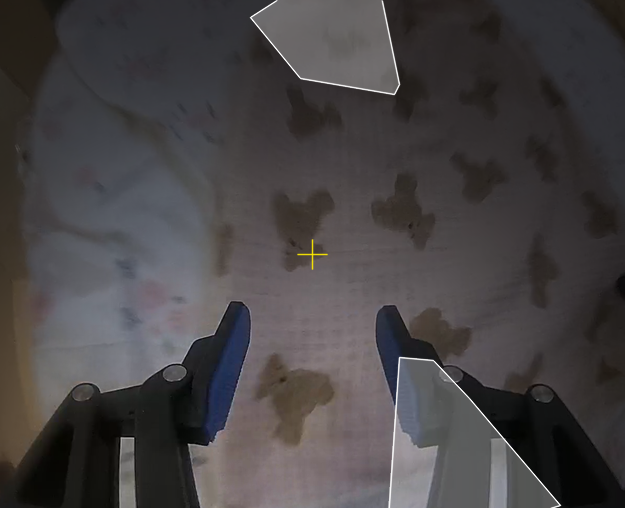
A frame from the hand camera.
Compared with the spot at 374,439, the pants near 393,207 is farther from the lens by 0.027 meters.
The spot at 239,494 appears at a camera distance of 0.130 meters.
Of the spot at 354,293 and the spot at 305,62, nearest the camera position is the spot at 354,293.
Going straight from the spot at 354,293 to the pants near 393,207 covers 0.051 meters.
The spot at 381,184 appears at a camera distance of 0.171 meters.
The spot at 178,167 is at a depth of 0.159 meters.
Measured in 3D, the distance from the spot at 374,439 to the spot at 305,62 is 0.230 meters.
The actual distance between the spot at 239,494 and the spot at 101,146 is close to 0.208 meters.
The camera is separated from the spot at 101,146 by 0.154 meters.
